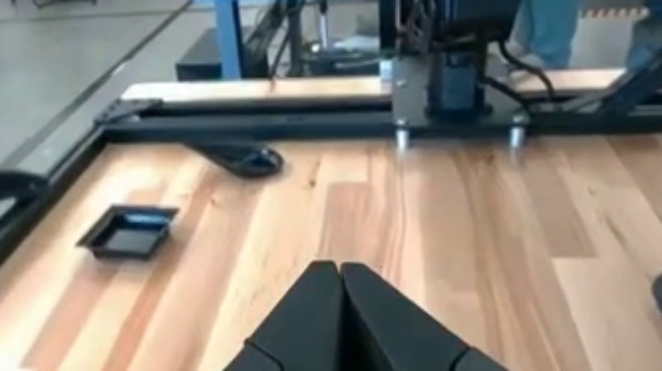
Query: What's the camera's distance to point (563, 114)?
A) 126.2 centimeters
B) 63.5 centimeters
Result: B) 63.5 centimeters
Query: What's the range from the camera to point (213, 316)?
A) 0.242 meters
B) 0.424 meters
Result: B) 0.424 meters
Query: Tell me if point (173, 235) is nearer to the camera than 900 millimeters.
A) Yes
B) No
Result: A) Yes
